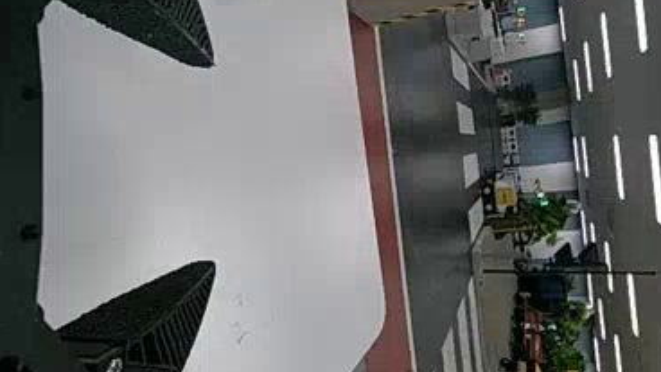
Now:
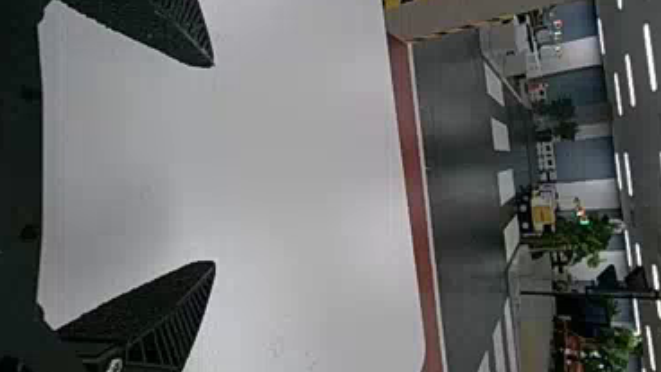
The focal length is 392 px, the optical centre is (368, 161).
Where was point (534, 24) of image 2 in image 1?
[499, 10]
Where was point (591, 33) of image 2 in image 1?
[553, 20]
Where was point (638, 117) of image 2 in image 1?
[595, 103]
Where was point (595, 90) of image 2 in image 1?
[556, 77]
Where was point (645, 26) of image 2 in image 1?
[602, 15]
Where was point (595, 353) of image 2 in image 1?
[552, 326]
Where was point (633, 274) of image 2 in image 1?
[586, 250]
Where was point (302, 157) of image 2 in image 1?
[264, 129]
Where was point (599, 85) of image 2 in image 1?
[559, 71]
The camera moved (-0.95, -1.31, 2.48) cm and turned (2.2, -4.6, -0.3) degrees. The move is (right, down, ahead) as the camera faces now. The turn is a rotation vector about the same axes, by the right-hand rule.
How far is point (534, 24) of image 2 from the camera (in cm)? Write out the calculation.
In image 1: (499, 10)
Lens distortion: small
Corrected for the turn = (499, 10) rotated by (-2.2, 4.6, 0.3) degrees = (534, 23)
Parallax in y = 23 - 24 = -1 px, too small to triangulate
Depth ≈ 1008.7 cm
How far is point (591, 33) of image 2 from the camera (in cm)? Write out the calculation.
In image 1: (553, 20)
Lens distortion: small
Corrected for the turn = (553, 20) rotated by (-2.2, 4.6, 0.3) degrees = (591, 32)
Parallax in y = 32 - 33 = -1 px, too small to triangulate
Depth ≈ 1144.5 cm
